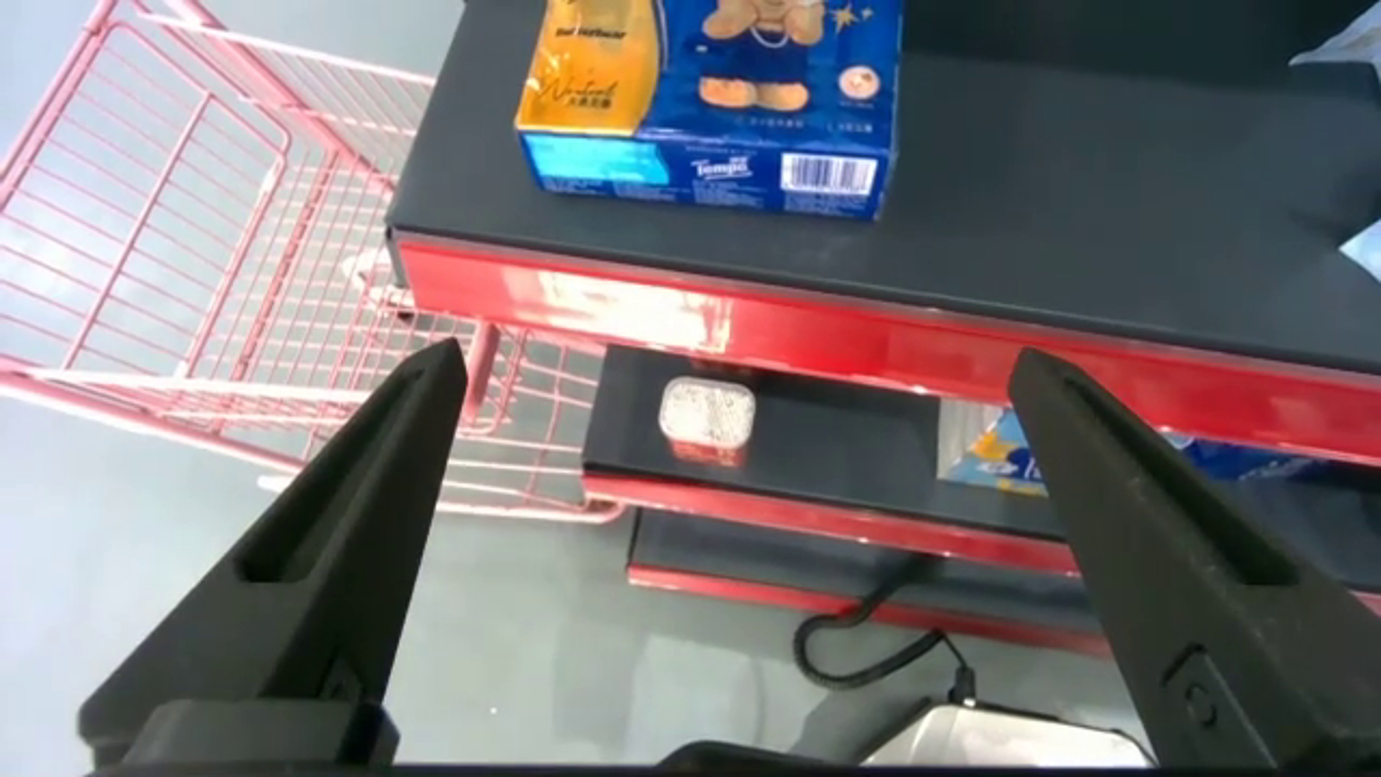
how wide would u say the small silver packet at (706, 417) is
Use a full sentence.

The span of the small silver packet at (706, 417) from edge to edge is 8.6 cm.

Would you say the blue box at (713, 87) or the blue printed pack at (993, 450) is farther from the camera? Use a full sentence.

Of the blue box at (713, 87) and the blue printed pack at (993, 450), the one farther from the camera is the blue printed pack.

